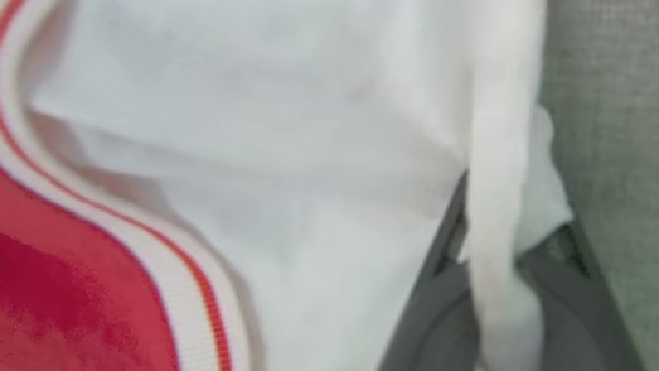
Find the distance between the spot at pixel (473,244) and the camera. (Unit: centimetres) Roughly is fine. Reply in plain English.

Along the camera's viewing axis, the spot at pixel (473,244) is 8 cm out.

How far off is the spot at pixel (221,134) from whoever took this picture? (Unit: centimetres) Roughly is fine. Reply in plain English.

The camera is separated from the spot at pixel (221,134) by 11 cm.

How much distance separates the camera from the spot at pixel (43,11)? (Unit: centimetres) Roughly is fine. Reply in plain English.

In camera coordinates, the spot at pixel (43,11) has a depth of 11 cm.

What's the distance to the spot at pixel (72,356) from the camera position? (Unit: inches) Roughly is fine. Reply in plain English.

Seen from the camera, the spot at pixel (72,356) lies at a depth of 5 in.

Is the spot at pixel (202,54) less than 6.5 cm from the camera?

no

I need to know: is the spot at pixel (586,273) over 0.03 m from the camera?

yes

